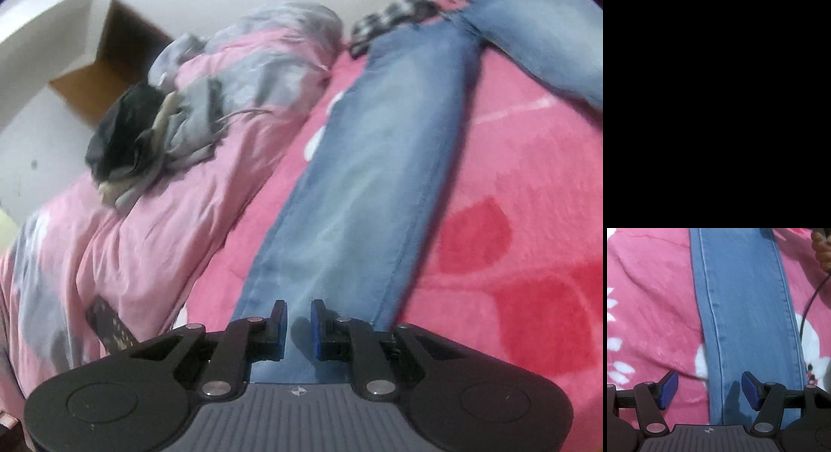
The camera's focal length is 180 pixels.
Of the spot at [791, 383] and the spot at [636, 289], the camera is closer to the spot at [636, 289].
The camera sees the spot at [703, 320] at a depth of 16 centimetres.
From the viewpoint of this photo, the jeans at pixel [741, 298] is 18 centimetres away.
